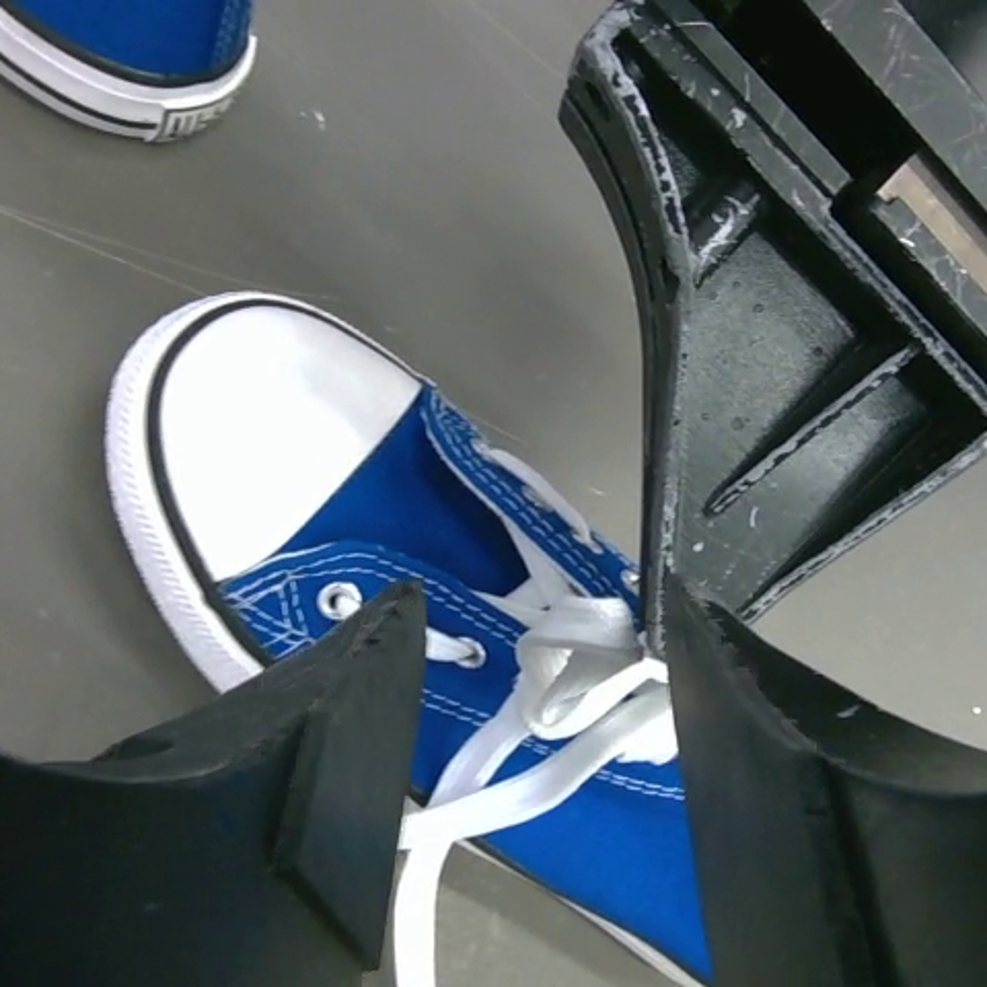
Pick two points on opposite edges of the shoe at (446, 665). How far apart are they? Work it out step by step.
True span: about 20.3 cm
Opposite edges: (208, 300), (630, 947)
Span in pixels = sqrt((630 - 208)^2 + (947 - 300)^2) = 772 px
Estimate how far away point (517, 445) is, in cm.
25.9
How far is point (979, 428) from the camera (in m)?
0.14
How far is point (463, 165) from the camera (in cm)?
27.4
